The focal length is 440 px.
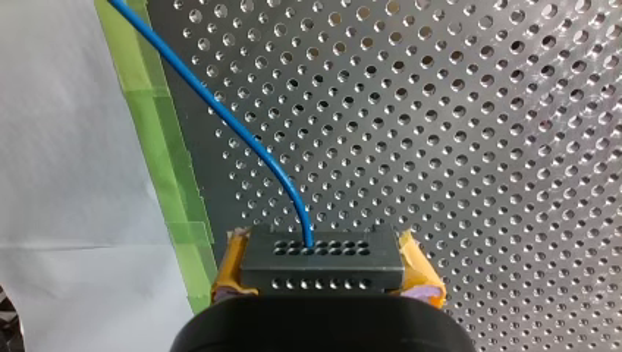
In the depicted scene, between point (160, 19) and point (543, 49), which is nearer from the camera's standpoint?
point (543, 49)

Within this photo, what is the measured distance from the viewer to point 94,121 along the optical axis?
0.385 metres

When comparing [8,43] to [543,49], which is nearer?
[543,49]

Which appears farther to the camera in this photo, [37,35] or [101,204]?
[101,204]

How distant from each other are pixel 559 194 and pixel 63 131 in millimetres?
425

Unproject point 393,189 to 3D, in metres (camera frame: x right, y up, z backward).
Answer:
(0.068, -0.001, -0.370)

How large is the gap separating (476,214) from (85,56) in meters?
0.344

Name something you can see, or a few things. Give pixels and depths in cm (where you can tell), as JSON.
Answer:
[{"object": "table", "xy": [454, 147], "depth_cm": 34.5}, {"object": "connector", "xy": [323, 277]}]

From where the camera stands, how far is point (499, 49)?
0.307 metres

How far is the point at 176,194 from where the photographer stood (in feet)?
1.324

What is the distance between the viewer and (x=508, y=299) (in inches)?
16.09

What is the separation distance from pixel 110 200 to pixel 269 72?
0.209 metres

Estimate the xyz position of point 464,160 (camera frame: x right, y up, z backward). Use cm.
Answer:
(12.1, 2.2, -35.3)

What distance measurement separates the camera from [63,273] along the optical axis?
49.7 cm

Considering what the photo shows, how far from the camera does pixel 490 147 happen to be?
1.118 feet

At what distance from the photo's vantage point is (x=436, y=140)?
0.349 metres

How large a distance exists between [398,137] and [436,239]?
10.4 centimetres

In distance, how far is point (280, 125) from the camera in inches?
14.02
